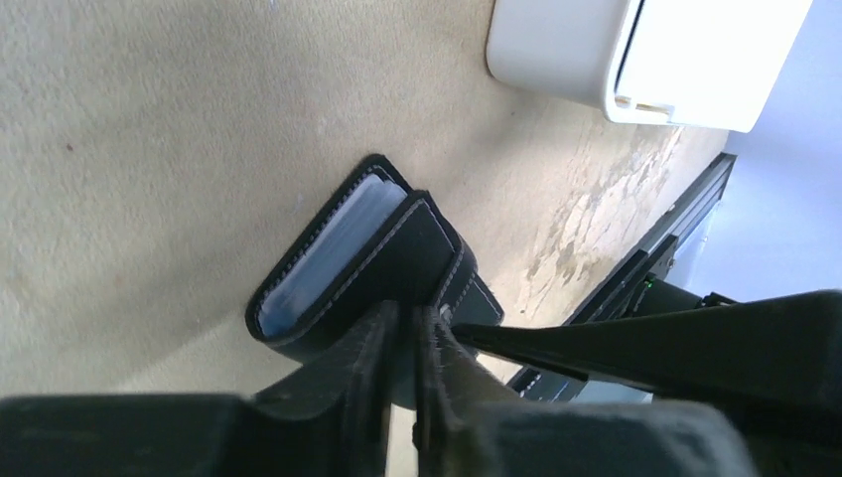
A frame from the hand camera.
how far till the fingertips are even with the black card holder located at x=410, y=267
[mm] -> 13
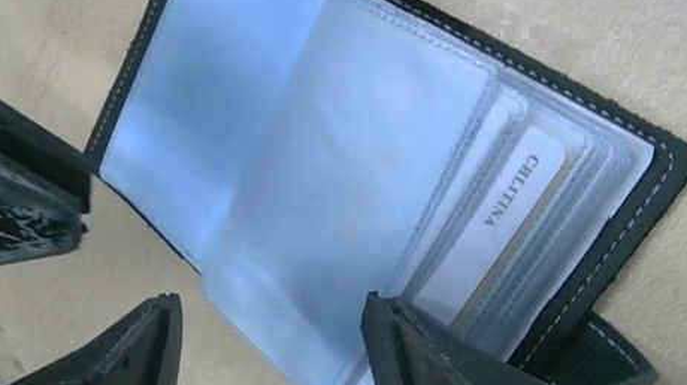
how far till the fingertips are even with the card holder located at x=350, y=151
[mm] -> 38
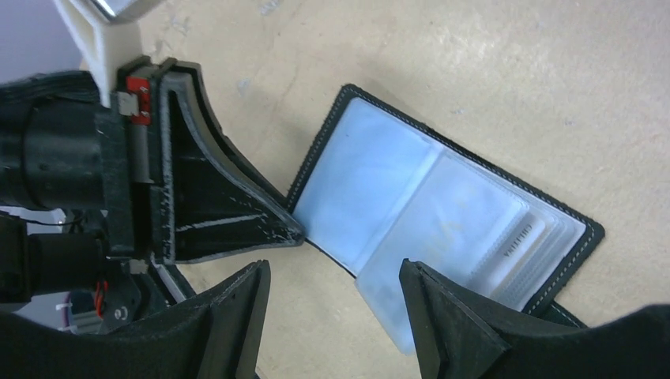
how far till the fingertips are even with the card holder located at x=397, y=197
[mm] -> 58
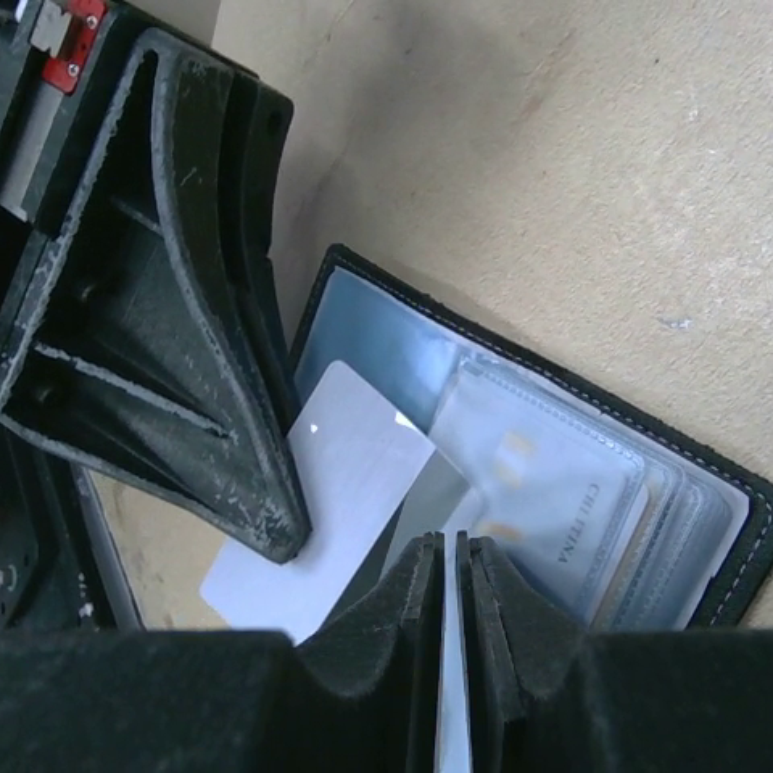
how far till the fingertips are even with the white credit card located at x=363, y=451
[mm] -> 37
